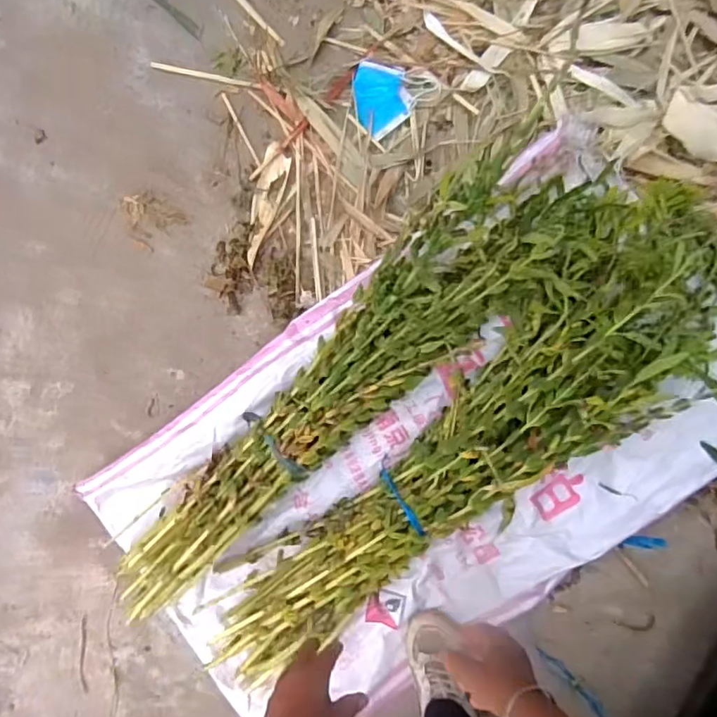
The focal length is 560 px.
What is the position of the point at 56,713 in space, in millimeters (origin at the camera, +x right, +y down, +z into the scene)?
(-545, 639, 1011)

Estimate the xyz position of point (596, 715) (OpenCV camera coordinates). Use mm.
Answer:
(386, 580, 945)

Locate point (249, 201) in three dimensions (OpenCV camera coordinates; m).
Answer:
(-0.199, -0.288, 1.009)

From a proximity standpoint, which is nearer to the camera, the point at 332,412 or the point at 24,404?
the point at 332,412

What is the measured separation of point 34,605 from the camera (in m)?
1.029

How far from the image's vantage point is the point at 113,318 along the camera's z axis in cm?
102.8

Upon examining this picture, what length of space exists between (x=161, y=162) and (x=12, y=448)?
60.4 cm

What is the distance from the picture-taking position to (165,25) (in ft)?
3.448

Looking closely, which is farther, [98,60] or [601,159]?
[98,60]

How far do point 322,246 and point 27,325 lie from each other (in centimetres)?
57.9

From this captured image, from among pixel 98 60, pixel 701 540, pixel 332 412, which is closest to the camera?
pixel 332 412

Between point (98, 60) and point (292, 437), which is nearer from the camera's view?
point (292, 437)

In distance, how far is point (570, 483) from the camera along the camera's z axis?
947 mm

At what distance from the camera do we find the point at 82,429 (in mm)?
1025

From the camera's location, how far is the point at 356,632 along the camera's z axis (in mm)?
985

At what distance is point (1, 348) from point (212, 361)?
16.08 inches

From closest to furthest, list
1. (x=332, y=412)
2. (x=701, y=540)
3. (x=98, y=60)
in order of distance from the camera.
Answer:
(x=332, y=412) < (x=701, y=540) < (x=98, y=60)

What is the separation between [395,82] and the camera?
0.980m

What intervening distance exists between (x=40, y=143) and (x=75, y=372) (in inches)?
17.84

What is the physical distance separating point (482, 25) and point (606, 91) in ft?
0.800

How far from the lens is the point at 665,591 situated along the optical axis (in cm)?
94.8

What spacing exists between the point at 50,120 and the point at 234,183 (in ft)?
1.309

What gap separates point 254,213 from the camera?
3.300 ft
